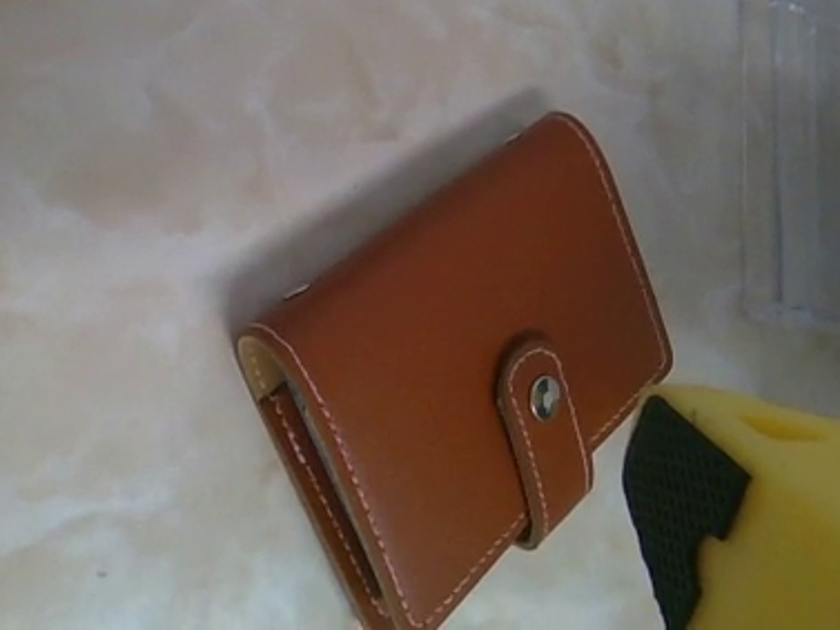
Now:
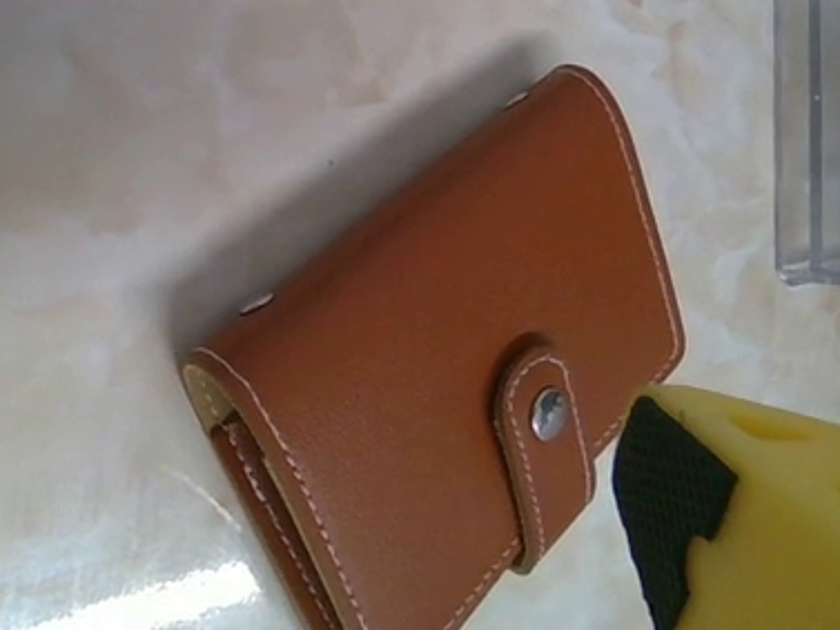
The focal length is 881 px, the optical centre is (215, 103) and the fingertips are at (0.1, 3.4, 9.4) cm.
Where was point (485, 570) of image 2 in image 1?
[496, 537]
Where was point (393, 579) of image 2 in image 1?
[414, 533]
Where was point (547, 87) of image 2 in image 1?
[536, 128]
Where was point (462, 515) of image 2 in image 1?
[472, 481]
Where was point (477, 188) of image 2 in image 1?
[477, 205]
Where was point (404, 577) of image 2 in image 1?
[423, 529]
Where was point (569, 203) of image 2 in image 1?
[557, 222]
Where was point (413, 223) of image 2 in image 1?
[423, 231]
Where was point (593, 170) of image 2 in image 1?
[579, 196]
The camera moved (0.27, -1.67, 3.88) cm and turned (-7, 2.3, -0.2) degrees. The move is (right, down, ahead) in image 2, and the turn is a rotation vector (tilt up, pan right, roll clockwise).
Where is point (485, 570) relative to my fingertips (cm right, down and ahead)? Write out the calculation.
Same point in image 1: (496, 537)
Lens distortion: small
Corrected for the turn = (496, 537) rotated by (7, -2.3, 0.2) degrees = (443, 407)
Parallax in y = 407 - 570 = -163 px
Pixels from centre = 407 - 103 = 304 px
Depth = (focal length · move down - pixels from centre · move ahead) / parallax = (881 · (-1.67) - 304 · 3.88) / (-163) = (-1471.27 - 1179.52) / (-163) = -2650.79 / (-163) = 16.3 cm
Right of the camera ≈ 5.1 cm
Down from the camera ≈ 8.8 cm
From the fingertips = (right, down, depth) - fingertips = (5.1, 8.8, 16.3) - (0.1, 3.4, 9.4) = (5.0, 5.4, 6.9) cm
Between the fingers? no
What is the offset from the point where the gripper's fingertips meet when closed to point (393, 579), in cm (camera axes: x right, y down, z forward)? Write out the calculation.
Same point in image 1: (414, 533)
Lens distortion: small
Corrected for the turn = (414, 533) rotated by (7, -2.3, 0.2) degrees = (367, 404)
Parallax in y = 404 - 579 = -175 px
Pixels from centre = 404 - 103 = 301 px
Depth = (focal length · move down - pixels from centre · move ahead) / parallax = (881 · (-1.67) - 301 · 3.88) / (-175) = (-1471.27 - 1167.88) / (-175) = -2639.15 / (-175) = 15.1 cm
Right of the camera = (x - centre x) · depth / focal length = (393 - 215) · 15.1 / 881 = 3.1 cm
Down from the camera = (y - centre y) · depth / focal length = (579 - 103) · 15.1 / 881 = 8.2 cm
From the fingertips = (right, down, depth) - fingertips = (3.1, 8.2, 15.1) - (0.1, 3.4, 9.4) = (3.0, 4.8, 5.7) cm
Between the fingers? no
